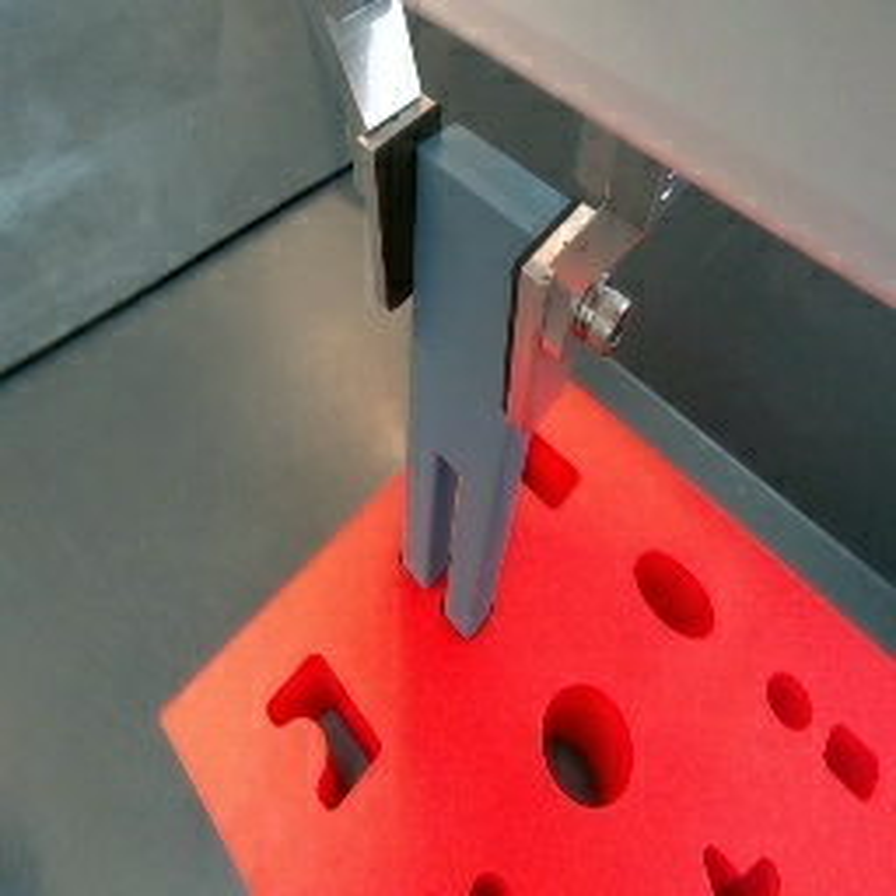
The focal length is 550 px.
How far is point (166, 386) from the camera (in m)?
0.350
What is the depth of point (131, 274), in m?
0.385
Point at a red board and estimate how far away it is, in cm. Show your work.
Position in the image: (736, 733)
Opposite edges: (232, 642), (869, 642)
Span in pixels = 869 - 232 = 637 px
Physical span ≈ 27.1 cm
Depth = focal length × physical span / span in pixels = 550 × 27.1 / 637 = 23.4 cm
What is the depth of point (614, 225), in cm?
10.5
